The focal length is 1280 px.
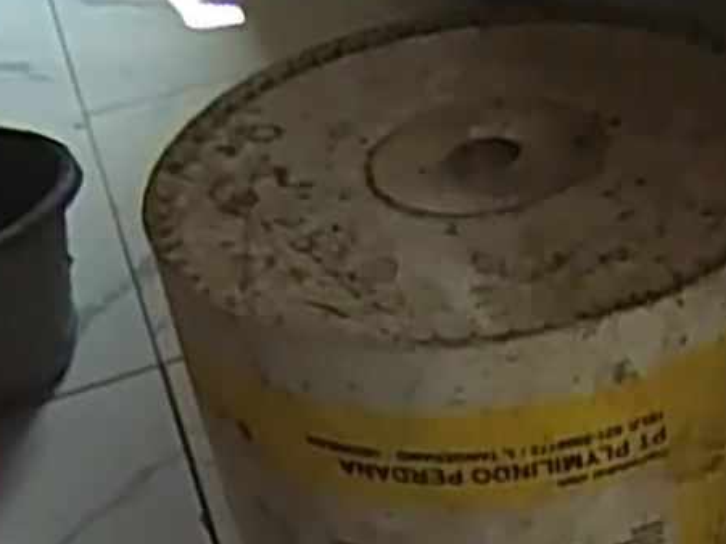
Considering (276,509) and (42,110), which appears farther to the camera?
(42,110)

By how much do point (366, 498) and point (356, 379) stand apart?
57 mm

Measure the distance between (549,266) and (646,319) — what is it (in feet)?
0.162

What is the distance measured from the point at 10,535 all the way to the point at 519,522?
622 mm

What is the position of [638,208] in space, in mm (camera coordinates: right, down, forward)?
(101, -24, 469)

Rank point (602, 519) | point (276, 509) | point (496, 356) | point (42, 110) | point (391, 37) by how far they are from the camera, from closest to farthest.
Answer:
point (496, 356) → point (602, 519) → point (276, 509) → point (391, 37) → point (42, 110)

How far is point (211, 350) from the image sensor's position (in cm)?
48.1

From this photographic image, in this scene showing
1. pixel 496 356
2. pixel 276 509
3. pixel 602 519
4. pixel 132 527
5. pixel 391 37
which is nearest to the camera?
pixel 496 356

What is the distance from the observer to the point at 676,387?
1.413ft

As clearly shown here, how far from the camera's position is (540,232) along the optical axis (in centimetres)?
47.1

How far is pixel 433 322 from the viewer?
0.434 m

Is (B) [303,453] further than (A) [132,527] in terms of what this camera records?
No

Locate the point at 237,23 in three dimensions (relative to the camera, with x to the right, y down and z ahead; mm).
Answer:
(-143, -298, 1636)

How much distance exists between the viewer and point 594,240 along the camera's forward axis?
0.456 m

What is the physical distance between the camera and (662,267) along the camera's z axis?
1.406ft

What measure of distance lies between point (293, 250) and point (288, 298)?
30mm

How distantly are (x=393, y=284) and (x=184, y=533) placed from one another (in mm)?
509

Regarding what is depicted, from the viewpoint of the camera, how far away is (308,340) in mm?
438

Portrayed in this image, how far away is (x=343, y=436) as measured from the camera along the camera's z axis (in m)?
0.451

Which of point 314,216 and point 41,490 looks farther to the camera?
point 41,490

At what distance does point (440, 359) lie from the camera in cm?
41.6

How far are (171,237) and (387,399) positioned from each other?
0.375ft

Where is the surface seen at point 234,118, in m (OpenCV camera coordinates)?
(-0.053, -0.065, 0.581)
